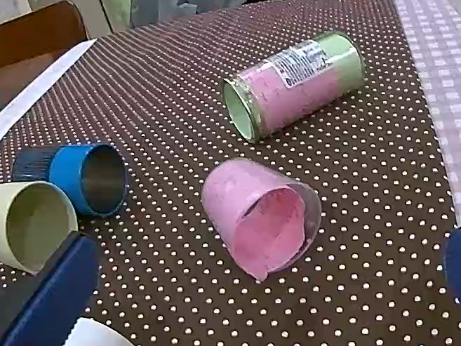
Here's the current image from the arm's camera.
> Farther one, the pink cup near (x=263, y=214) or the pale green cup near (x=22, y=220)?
the pale green cup
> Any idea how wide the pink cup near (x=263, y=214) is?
63 millimeters
